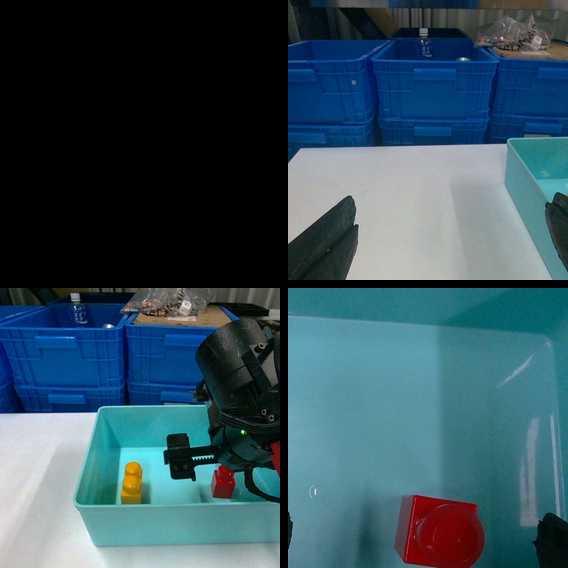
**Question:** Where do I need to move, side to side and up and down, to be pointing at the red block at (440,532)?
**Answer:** 0.5 inches to the right, then 0.6 inches down

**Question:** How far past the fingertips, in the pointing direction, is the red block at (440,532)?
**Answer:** 0.4 inches

